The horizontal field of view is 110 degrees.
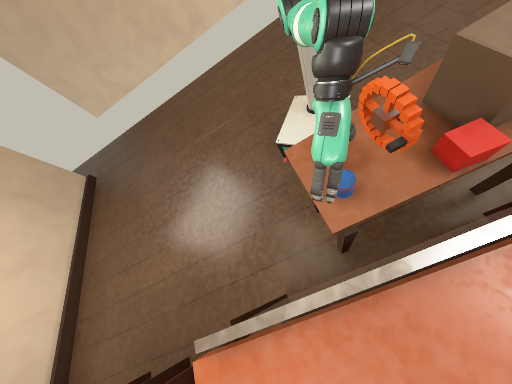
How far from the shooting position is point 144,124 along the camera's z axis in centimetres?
318.6

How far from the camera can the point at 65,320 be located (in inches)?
78.82

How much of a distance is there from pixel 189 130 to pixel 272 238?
1.986 metres

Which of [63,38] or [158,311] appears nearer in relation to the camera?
[158,311]

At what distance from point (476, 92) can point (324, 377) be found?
2.689 feet

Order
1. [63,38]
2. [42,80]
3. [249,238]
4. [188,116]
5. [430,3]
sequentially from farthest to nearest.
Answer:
[42,80] > [63,38] > [188,116] > [430,3] > [249,238]

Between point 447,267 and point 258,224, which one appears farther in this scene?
point 258,224

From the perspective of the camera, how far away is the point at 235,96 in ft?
8.061

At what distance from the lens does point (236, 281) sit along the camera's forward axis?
4.992 ft

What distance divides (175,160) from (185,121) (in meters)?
0.682

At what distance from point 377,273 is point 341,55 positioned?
445 mm

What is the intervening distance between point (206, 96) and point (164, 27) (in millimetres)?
1984

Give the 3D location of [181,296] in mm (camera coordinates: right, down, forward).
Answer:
(-691, 970, 1671)

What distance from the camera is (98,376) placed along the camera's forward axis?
1704mm

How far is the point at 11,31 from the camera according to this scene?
2.827m

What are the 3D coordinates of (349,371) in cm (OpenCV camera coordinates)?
(21.0, 40.3, 40.4)

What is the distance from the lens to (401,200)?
1.837ft

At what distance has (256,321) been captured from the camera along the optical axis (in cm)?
47.7

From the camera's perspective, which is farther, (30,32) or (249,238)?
(30,32)

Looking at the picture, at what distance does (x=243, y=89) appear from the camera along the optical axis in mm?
2444

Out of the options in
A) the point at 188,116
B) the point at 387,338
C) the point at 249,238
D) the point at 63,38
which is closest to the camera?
the point at 387,338

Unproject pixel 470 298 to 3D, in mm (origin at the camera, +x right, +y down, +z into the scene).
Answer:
(445, 221, 374)

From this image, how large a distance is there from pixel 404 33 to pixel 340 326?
8.617 ft
